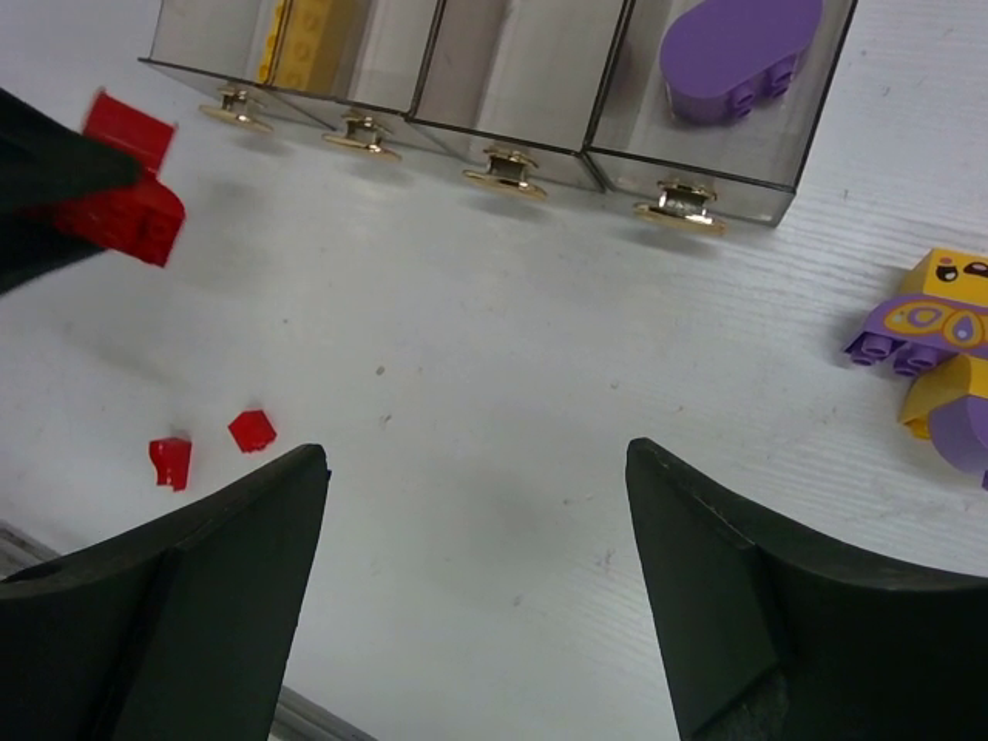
estimated width of the small red lego at x=252, y=428 (inches) ... 0.8
distance between the yellow lego at x=948, y=274 and the purple lego at x=732, y=53 (inches) ... 4.7
the yellow lego at x=948, y=274 depth (from camera) (inches) ... 8.7
